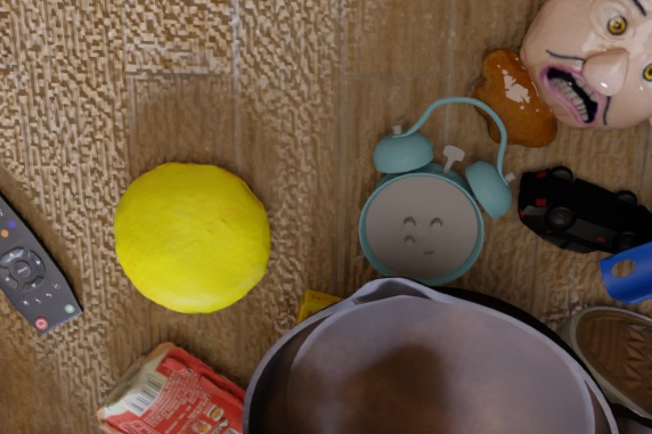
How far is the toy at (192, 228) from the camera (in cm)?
63.0
